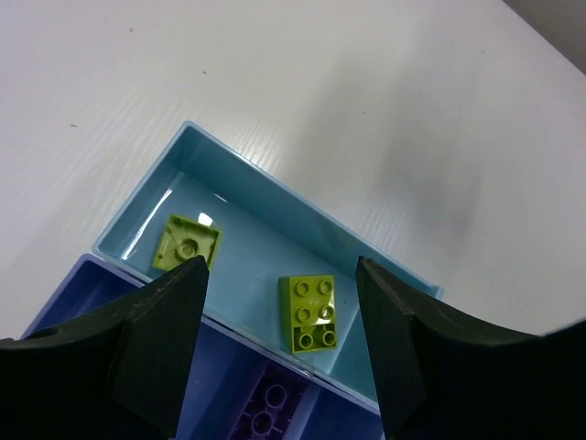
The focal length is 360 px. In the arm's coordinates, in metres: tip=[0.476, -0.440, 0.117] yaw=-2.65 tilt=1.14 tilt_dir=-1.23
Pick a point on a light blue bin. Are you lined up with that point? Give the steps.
Light blue bin: pixel (277, 236)
Where the gripper would land if lowered vertically: (242, 281)
Gap right in the image ≈ 0.023 m
Gap up in the image ≈ 0.031 m
Image right, in the arm's axes = (cos(yaw), sin(yaw)) = (cos(-2.65), sin(-2.65)) = (-0.882, -0.472)
Image up, in the arm's axes = (-sin(yaw), cos(yaw)) = (0.472, -0.882)
Move = gap right * image right + gap up * image up = 0.023 * (-0.882, -0.472) + 0.031 * (0.472, -0.882) = (-0.006, -0.038) m
New position = tip + move = (0.476, -0.440) + (-0.006, -0.038) = (0.470, -0.478) m
Length of the move = sqrt((-0.006)^2 + (-0.038)^2) = 0.038 m
Lined up (within 0.02 m)? 0.038 >= 0.02, so no
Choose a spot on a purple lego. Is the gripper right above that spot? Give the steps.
Purple lego: pixel (265, 416)
Where the gripper would land if lowered vertically: (242, 281)
Gap right in the image ≈ 0.014 m
Gap up in the image ≈ -0.079 m
Image right, in the arm's axes = (cos(yaw), sin(yaw)) = (cos(-2.65), sin(-2.65)) = (-0.882, -0.472)
Image up, in the arm's axes = (-sin(yaw), cos(yaw)) = (0.472, -0.882)
Move = gap right * image right + gap up * image up = 0.014 * (-0.882, -0.472) + (-0.079) * (0.472, -0.882) = (-0.050, 0.063) m
New position = tip + move = (0.476, -0.440) + (-0.050, 0.063) = (0.426, -0.377) m
Length of the move = sqrt((-0.050)^2 + 0.063^2) = 0.080 m
Lined up (within 0.02 m)? 0.080 >= 0.02, so no
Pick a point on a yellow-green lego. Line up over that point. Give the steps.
Yellow-green lego: pixel (308, 297)
Where the gripper would land if lowered vertically: (242, 281)
Gap right in the image ≈ 0.040 m
Gap up in the image ≈ -0.011 m
Image right, in the arm's axes = (cos(yaw), sin(yaw)) = (cos(-2.65), sin(-2.65)) = (-0.882, -0.472)
Image up, in the arm's axes = (-sin(yaw), cos(yaw)) = (0.472, -0.882)
Move = gap right * image right + gap up * image up = 0.040 * (-0.882, -0.472) + (-0.011) * (0.472, -0.882) = (-0.040, -0.009) m
New position = tip + move = (0.476, -0.440) + (-0.040, -0.009) = (0.436, -0.449) m
Length of the move = sqrt((-0.040)^2 + (-0.009)^2) = 0.041 m
Lined up to begin with (within 0.02 m)? 0.041 >= 0.02, so no
